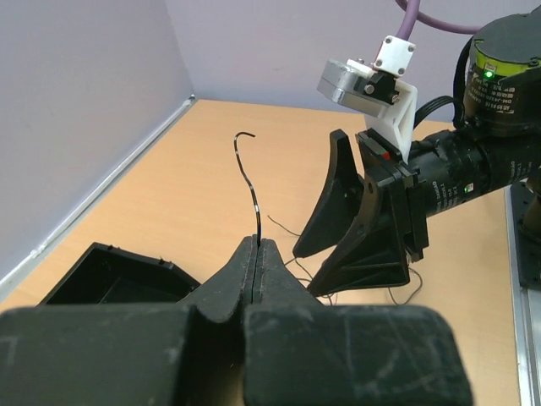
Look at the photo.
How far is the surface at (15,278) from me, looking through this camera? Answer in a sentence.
It's roughly 553 mm from the lens.
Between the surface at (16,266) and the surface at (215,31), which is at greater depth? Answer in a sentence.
The surface at (215,31) is further.
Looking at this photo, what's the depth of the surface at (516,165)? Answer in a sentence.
I'd estimate 233 mm.
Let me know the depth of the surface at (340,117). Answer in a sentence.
It's about 739 mm away.
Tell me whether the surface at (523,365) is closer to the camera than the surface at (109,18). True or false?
true
